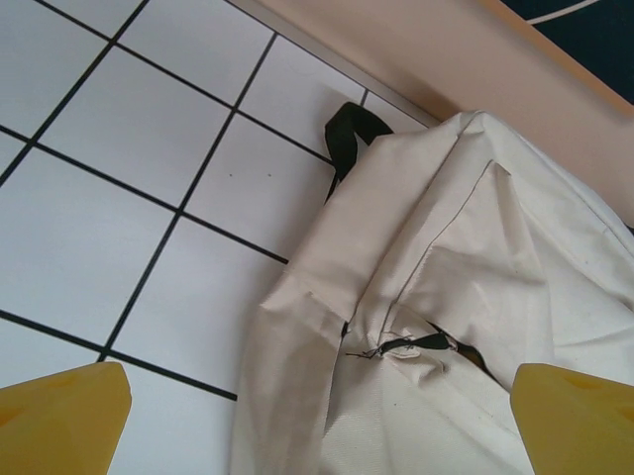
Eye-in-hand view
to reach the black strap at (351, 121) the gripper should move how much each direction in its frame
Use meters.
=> 0.03 right, 0.02 up, 0.26 forward
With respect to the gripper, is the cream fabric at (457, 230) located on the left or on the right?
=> right
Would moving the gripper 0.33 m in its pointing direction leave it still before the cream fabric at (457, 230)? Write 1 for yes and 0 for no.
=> 0
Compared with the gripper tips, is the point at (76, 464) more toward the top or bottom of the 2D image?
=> bottom
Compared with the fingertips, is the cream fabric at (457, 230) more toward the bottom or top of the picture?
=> top
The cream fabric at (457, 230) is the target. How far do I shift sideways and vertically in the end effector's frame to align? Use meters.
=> 0.10 right, 0.05 down
